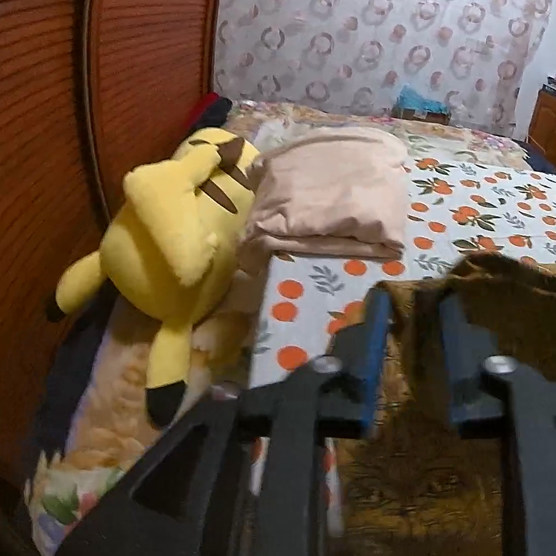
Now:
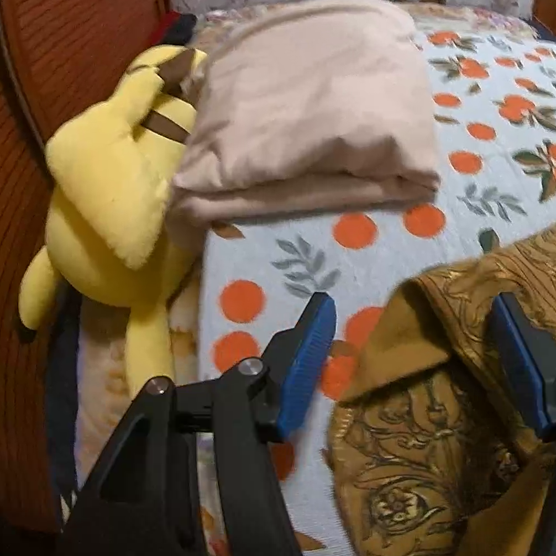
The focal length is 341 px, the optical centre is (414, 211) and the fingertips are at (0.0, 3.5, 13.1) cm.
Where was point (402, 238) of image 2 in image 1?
[379, 274]
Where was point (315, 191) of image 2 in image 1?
[335, 245]
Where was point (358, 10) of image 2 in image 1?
[369, 141]
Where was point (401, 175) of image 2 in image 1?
[383, 242]
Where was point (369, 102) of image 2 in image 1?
[370, 202]
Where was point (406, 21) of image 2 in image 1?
[401, 150]
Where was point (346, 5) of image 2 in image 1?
[361, 136]
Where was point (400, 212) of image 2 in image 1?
[381, 262]
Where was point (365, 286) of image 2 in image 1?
[357, 292]
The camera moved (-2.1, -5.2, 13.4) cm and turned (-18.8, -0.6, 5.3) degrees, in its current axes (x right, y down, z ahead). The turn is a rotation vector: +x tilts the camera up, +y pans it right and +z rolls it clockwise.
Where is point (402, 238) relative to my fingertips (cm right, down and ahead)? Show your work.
In image 1: (379, 274)
Lens distortion: small
Without the rotation = (379, 274) rotated by (18.8, 0.6, -5.3) degrees = (384, 164)
Shift in y = 164 - 238 = -74 px
Pixels from centre = 164 - 211 = -47 px
Depth = (focal length · move down - pixels from centre · move ahead) / shift = (341 · (-5.2) - (-47) · 13.4) / (-74) = (-1773.2 - (-629.8)) / (-74) = -1143.4 / (-74) = 15.5 cm
Right of the camera = (x - centre x) · depth / focal length = (402 - 414) · 15.5 / 341 = -0.5 cm
Down from the camera = (y - centre y) · depth / focal length = (238 - 211) · 15.5 / 341 = 1.2 cm
From the fingertips = (right, down, depth) - fingertips = (-0.5, 1.2, 15.5) - (0.0, 3.5, 13.1) = (-0.5, -2.3, 2.4) cm
Would the fingertips close on that exact spot? no
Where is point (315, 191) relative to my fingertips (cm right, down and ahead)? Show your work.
In image 1: (335, 245)
Lens distortion: small
Without the rotation = (335, 245) rotated by (18.8, 0.6, -5.3) degrees = (336, 139)
Shift in y = 139 - 191 = -52 px
Pixels from centre = 139 - 211 = -72 px
Depth = (focal length · move down - pixels from centre · move ahead) / shift = (341 · (-5.2) - (-72) · 13.4) / (-52) = (-1773.2 - (-964.8)) / (-52) = -808.4 / (-52) = 15.5 cm
Right of the camera = (x - centre x) · depth / focal length = (315 - 414) · 15.5 / 341 = -4.5 cm
Down from the camera = (y - centre y) · depth / focal length = (191 - 211) · 15.5 / 341 = -0.9 cm
From the fingertips = (right, down, depth) - fingertips = (-4.5, -0.9, 15.5) - (0.0, 3.5, 13.1) = (-4.5, -4.4, 2.4) cm
Would the fingertips close on that exact spot? no
